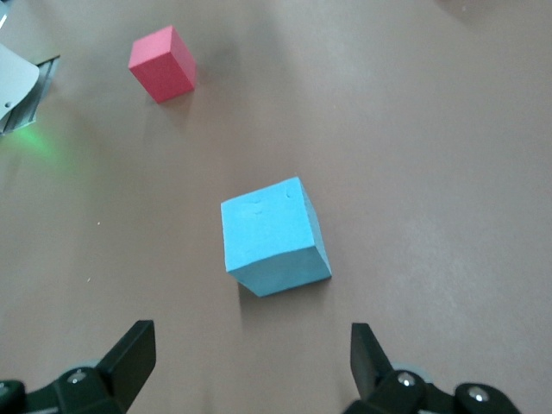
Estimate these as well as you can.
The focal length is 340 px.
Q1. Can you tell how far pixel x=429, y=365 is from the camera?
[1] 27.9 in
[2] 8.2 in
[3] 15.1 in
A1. 2

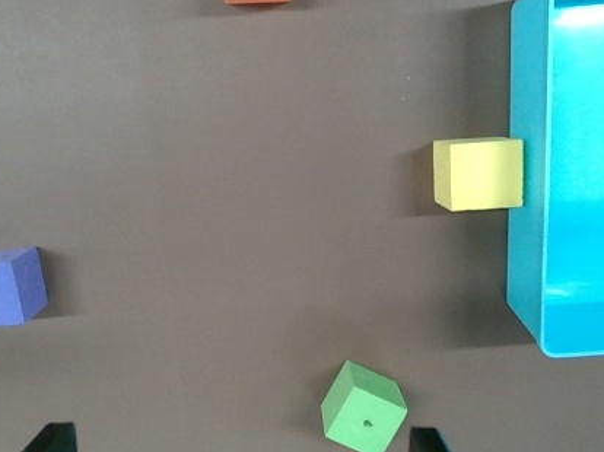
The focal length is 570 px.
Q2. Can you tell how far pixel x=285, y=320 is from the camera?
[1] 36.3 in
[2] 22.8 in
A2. 2

